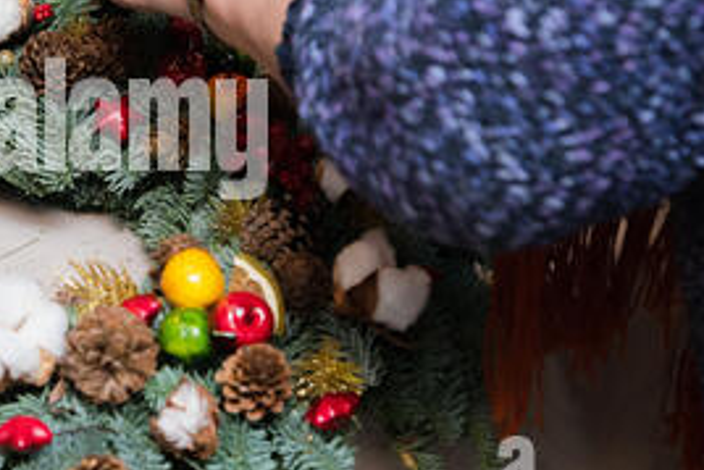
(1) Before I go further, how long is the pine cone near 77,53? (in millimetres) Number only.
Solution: 56
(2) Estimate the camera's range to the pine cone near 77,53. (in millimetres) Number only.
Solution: 1007
